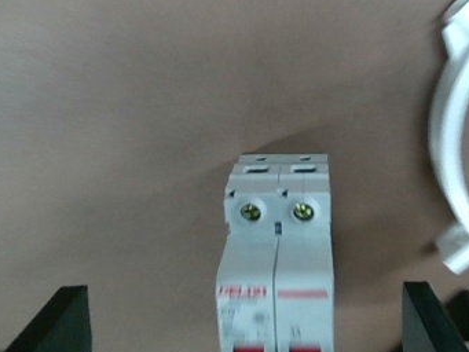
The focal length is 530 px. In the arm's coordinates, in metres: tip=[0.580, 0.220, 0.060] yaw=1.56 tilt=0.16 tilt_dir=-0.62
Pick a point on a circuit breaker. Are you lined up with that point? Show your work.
Circuit breaker: at (275, 290)
Going straight down, the gripper lands at: (246, 291)
Offset right in the image: about 0.009 m
Offset up in the image: about 0.000 m
Image right, in the arm's axes = (cos(yaw), sin(yaw)) = (cos(1.56), sin(1.56)) = (0.011, 1.000)
Image up, in the arm's axes = (-sin(yaw), cos(yaw)) = (-1.000, 0.011)
Move = offset right * image right + offset up * image up = 0.009 * (0.011, 1.000) + 0.000 * (-1.000, 0.011) = (0.000, 0.009) m
Goal = tip + move = (0.580, 0.220) + (0.000, 0.009) = (0.580, 0.229) m
Distance to move = sqrt(0.000^2 + 0.009^2) = 0.009 m
Lined up (within 0.02 m)? 0.009 < 0.02, so yes
